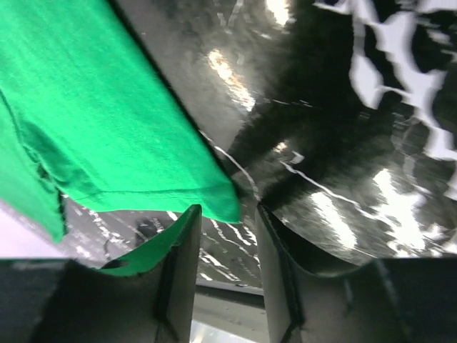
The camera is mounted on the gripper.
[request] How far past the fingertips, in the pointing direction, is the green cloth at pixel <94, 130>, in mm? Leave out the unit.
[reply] 46
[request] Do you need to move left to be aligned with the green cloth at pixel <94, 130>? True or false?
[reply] true
